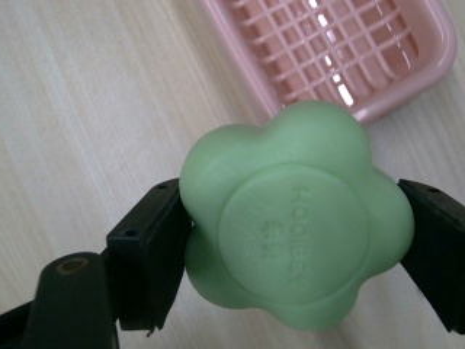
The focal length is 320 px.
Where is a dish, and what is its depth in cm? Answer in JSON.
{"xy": [359, 50], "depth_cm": 13.9}
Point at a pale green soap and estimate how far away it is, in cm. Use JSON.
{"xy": [295, 224], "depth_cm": 7.0}
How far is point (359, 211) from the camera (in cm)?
7.1
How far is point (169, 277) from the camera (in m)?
0.076
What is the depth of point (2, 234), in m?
0.160
